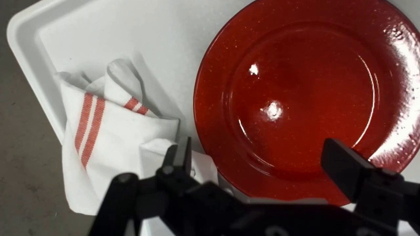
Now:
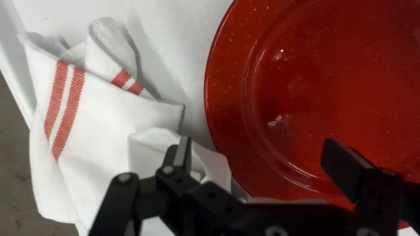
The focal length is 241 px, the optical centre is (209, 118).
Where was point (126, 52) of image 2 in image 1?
[134, 83]
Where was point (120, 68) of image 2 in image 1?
[131, 96]
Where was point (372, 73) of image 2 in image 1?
[316, 89]
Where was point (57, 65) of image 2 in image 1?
[84, 97]
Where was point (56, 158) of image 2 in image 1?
[84, 165]
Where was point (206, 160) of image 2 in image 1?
[196, 159]
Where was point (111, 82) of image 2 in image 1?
[124, 106]
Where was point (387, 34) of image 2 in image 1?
[324, 61]
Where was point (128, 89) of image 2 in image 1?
[136, 111]
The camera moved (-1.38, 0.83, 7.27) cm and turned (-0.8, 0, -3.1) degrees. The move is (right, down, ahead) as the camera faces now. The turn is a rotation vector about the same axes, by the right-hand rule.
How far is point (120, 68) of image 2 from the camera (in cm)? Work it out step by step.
Match in image 1: (131, 96)
Lens distortion: small
Corrected for the turn = (131, 96) rotated by (0.8, 0, 3.1) degrees = (132, 88)
Parallax in y = 88 - 68 = 20 px
Pixels from centre = 88 - 118 = -30 px
Depth = (focal length * move down - pixels from centre * move ahead) / parallax = (241 * 0.83 - (-30) * 7.27) / 20 = (200.03 - (-218.1)) / 20 = 418.13 / 20 = 20.9 cm
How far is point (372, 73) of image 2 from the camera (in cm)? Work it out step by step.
Match in image 1: (316, 89)
Lens distortion: small
Corrected for the turn = (316, 89) rotated by (0.8, 0, 3.1) degrees = (318, 91)
Parallax in x = 318 - 372 = -54 px
Pixels from centre = 318 - 209 = 109 px
Depth = (focal length * move right - pixels from centre * move ahead) / parallax = (241 * (-1.38) - 109 * 7.27) / (-54) = (-332.58 - 792.43) / (-54) = -1125.01 / (-54) = 20.8 cm
